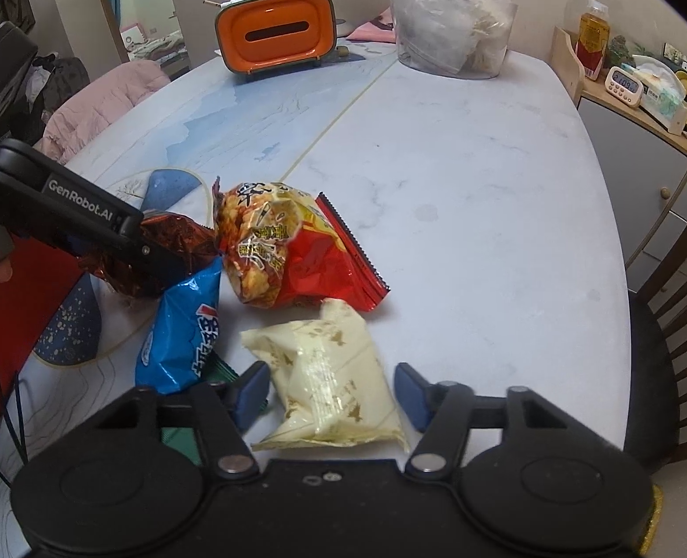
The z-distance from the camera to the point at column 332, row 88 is 0.404m.
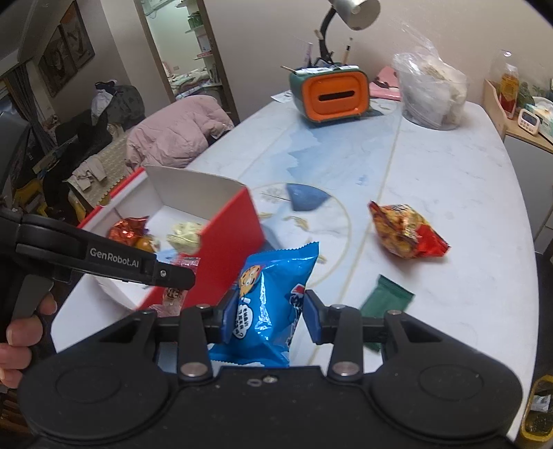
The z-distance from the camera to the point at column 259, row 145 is 0.620m.
